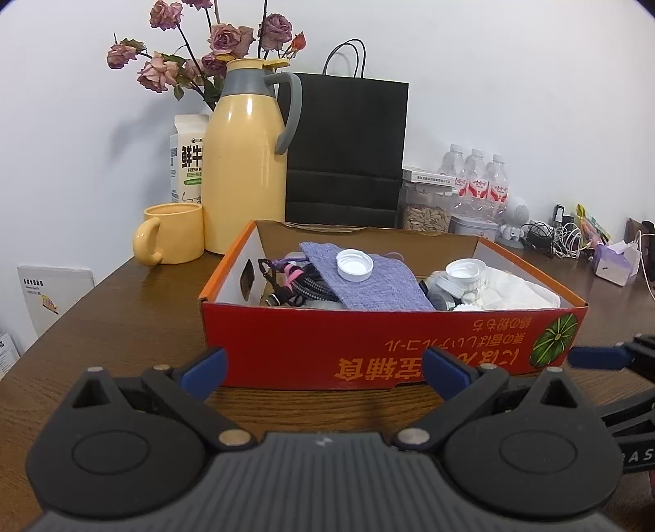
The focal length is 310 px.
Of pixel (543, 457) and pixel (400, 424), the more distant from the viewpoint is pixel (400, 424).
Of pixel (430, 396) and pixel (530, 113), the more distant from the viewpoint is pixel (530, 113).
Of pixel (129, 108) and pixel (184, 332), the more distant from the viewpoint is pixel (129, 108).
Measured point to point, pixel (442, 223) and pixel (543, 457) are 24 inches apart.
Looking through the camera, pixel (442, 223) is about 24 inches away.
